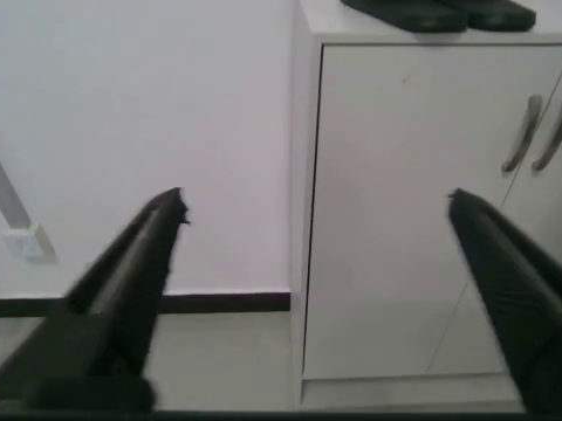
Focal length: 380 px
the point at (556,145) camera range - 410 millimeters
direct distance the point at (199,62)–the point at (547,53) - 476 millimeters
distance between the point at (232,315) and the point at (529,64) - 812 millimeters
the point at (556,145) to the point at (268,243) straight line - 566 millimeters
